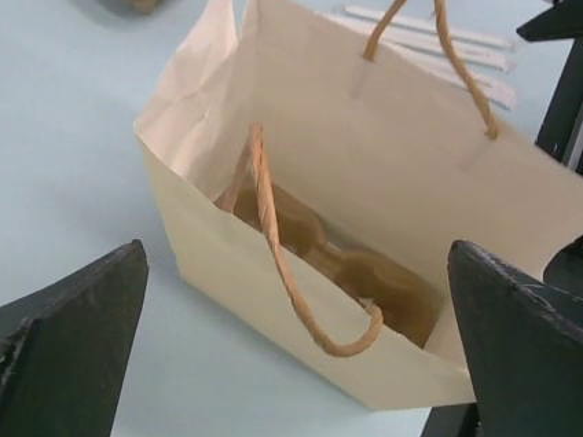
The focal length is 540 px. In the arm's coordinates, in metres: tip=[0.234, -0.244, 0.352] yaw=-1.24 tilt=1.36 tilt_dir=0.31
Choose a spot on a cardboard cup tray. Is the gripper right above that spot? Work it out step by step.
Cardboard cup tray: pixel (387, 290)
Where the gripper would land: (257, 398)
Error right in the picture ≈ 0.103 m
Error up in the picture ≈ 0.079 m
Picture right, in the arm's axes = (cos(yaw), sin(yaw)) = (cos(-1.24), sin(-1.24)) = (0.325, -0.946)
Picture up, in the arm's axes = (-sin(yaw), cos(yaw)) = (0.946, 0.325)
Move = error right × picture right + error up × picture up = 0.103 × (0.325, -0.946) + 0.079 × (0.946, 0.325) = (0.108, -0.072) m
New position = tip + move = (0.234, -0.244) + (0.108, -0.072) = (0.342, -0.316) m
Distance to move = √(0.108² + (-0.072)²) = 0.130 m
Lined up (within 0.02 m)? 0.130 ≥ 0.02, so no
